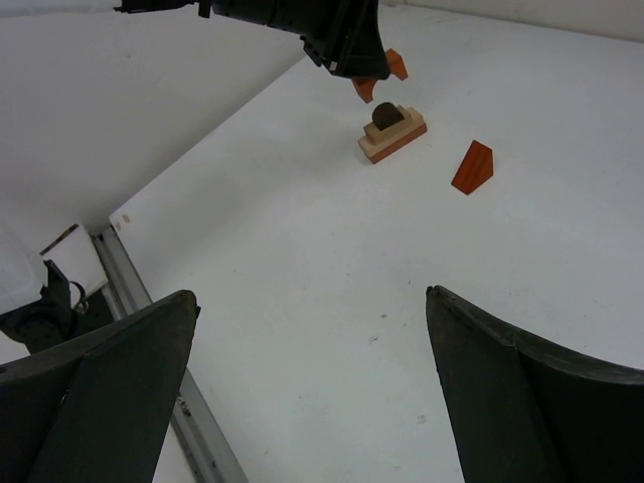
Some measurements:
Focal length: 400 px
pixel <379, 128> depth: 52.5 cm
depth of pixel <477, 251>: 42.5 cm
spatial distance pixel <576, 185> to pixel <477, 251>: 12.9 cm
pixel <446, 208> camera range: 47.0 cm
camera range to pixel <576, 185>: 42.6 cm
pixel <256, 179> observed depth: 63.0 cm
sensor-to-pixel <285, 173> distance: 61.3 cm
depth at pixel <453, 73>: 60.2 cm
